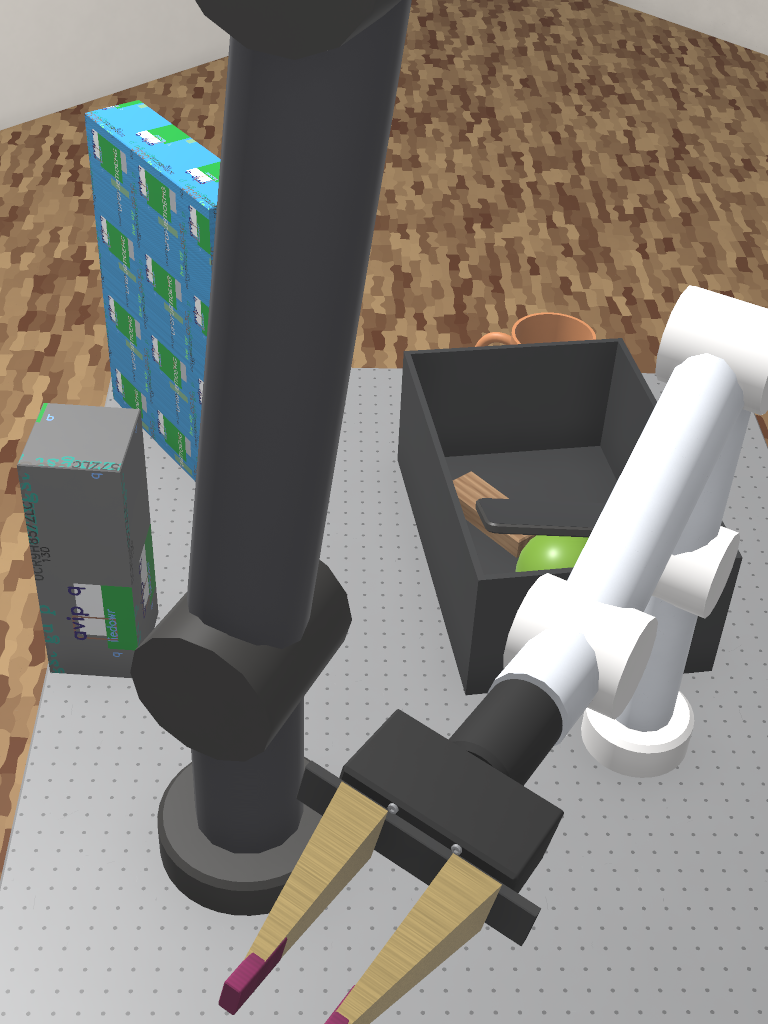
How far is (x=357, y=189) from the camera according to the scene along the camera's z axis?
60.3cm

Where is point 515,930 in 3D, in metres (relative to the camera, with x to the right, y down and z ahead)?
(0.058, 0.185, 0.617)

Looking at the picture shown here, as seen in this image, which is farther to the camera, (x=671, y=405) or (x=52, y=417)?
(x=52, y=417)

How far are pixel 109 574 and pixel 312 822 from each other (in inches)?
9.17

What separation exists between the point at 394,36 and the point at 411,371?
0.64m

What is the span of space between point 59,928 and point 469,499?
0.51 meters

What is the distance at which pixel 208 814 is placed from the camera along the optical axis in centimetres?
90.0

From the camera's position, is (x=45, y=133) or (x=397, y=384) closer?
(x=397, y=384)

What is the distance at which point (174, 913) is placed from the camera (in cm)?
91.6

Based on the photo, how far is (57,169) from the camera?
3469 millimetres

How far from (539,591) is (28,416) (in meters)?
2.06

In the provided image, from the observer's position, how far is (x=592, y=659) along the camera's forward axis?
74.0 cm

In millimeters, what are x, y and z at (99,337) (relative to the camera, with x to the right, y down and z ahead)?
(-589, -361, 2892)

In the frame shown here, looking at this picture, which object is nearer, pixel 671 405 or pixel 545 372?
pixel 671 405

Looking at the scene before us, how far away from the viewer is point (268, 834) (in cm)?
90.5

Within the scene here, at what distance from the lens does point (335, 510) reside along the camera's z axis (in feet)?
4.07

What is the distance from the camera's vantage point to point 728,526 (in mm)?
1246

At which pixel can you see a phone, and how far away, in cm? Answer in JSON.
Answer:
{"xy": [538, 517], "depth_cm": 109.9}
